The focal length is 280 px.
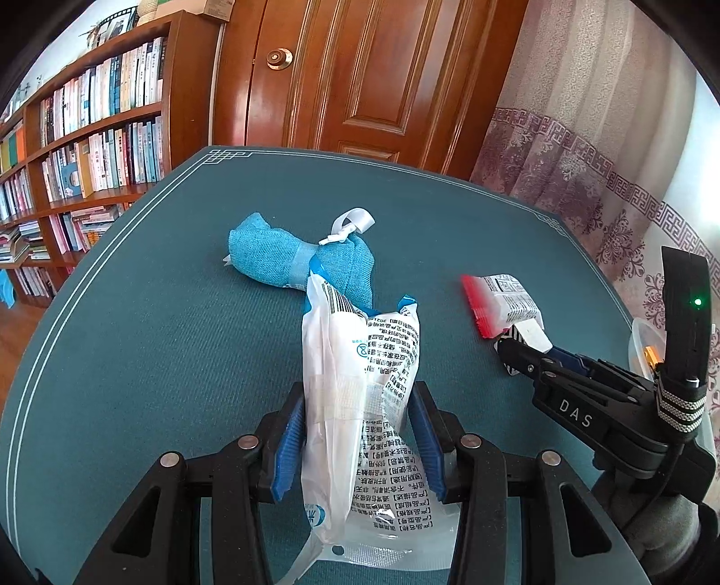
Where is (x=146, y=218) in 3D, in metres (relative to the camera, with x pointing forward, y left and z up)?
(0.225, 0.240, 0.108)

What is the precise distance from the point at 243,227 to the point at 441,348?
0.524 ft

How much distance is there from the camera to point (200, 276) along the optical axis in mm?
190

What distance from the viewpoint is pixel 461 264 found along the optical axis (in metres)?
0.267

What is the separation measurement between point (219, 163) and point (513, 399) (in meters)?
0.473

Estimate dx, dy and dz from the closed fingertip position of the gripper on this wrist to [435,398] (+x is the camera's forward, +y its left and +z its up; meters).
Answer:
(0.033, -0.046, -0.017)

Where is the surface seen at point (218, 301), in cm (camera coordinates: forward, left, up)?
(17.8, 10.1, 1.0)

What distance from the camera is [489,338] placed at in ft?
0.676

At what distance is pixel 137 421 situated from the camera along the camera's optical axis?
0.364 feet

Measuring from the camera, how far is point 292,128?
0.657 meters

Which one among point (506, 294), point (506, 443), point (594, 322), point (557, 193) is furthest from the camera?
point (557, 193)

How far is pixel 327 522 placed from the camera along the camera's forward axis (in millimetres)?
76

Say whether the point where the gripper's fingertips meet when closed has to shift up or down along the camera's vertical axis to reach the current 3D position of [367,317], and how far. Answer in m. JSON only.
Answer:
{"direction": "up", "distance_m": 0.034}

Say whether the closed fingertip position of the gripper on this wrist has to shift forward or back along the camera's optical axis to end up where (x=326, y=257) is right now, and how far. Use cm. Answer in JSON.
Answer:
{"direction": "forward", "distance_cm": 4.6}

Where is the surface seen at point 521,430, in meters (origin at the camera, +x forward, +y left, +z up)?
(0.157, -0.110, -0.079)

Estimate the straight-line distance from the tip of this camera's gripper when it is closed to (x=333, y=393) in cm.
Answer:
3.7

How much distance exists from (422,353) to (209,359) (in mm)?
138

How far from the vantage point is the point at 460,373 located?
0.589ft

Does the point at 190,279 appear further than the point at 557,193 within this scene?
No

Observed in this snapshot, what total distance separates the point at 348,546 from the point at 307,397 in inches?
2.38

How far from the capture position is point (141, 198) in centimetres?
25.0

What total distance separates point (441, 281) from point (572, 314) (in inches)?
7.25

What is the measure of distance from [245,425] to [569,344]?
29.3 centimetres

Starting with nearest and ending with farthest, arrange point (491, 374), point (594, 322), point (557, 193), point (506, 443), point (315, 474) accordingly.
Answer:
point (315, 474) < point (506, 443) < point (491, 374) < point (594, 322) < point (557, 193)

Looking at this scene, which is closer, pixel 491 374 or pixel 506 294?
pixel 491 374

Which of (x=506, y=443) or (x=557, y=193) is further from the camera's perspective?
(x=557, y=193)

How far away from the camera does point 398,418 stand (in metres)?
0.098
